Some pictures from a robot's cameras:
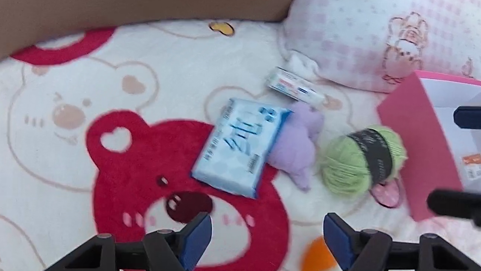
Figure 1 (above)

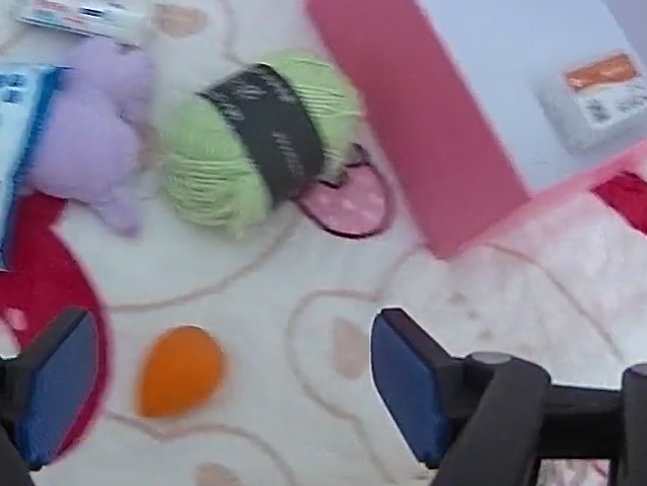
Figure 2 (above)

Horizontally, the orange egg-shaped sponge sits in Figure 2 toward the left.
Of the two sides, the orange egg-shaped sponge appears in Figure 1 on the right.
